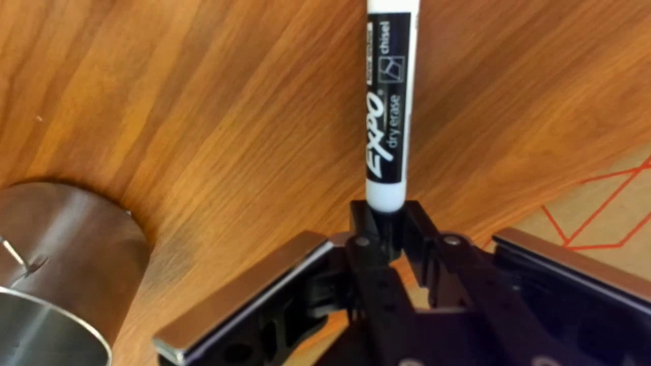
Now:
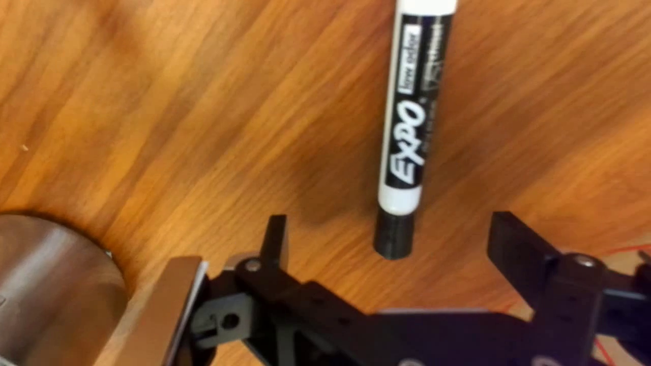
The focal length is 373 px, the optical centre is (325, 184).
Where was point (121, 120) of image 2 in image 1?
[129, 87]
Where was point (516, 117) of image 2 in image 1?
[496, 62]
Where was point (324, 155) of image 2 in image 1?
[320, 109]
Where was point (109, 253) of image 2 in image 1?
[128, 212]
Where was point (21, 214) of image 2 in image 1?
[42, 181]
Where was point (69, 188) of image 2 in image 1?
[85, 154]
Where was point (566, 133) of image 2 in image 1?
[541, 74]
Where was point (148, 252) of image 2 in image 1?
[165, 209]
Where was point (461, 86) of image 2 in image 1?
[444, 36]
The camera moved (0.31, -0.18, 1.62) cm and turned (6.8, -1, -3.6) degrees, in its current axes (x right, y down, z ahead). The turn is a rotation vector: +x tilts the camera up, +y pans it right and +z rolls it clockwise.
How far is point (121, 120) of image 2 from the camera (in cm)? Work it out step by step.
Match in image 1: (129, 87)
Lens distortion: small
Without the rotation = (129, 87) rotated by (-6.8, 1, 3.6) degrees = (147, 122)
Parallax in x = 147 - 121 = 26 px
Pixels from centre = 147 - 325 = -178 px
Depth = (focal length * move right - pixels from centre * move ahead) / parallax = (373 * 0.31 - (-178) * 1.62) / 26 = (115.63 - (-288.36)) / 26 = 403.99 / 26 = 15.5 cm
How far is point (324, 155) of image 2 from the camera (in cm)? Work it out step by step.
Match in image 1: (320, 109)
Lens distortion: small
Without the rotation = (320, 109) rotated by (-6.8, 1, 3.6) degrees = (330, 154)
Parallax in x = 330 - 324 = 6 px, too small to triangulate
Depth by eye: about 16.4 cm
